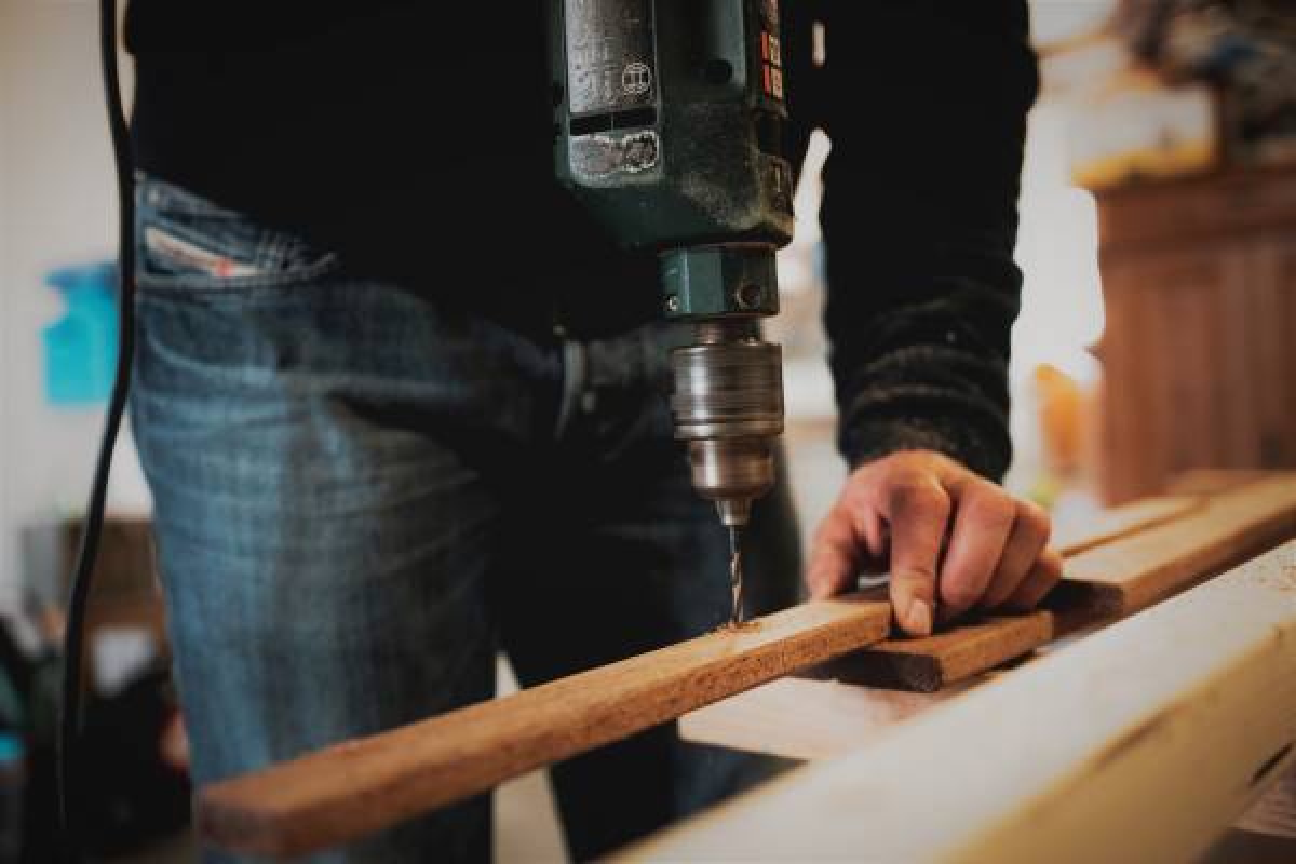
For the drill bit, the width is 0.2 in.
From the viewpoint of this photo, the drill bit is 26.7 in away.
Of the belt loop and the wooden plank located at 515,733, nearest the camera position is the wooden plank.
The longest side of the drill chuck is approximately 3.3 in.
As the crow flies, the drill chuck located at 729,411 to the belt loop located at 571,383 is 5.7 in.
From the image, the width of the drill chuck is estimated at 1.7 in.
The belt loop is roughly 0.4 in across.
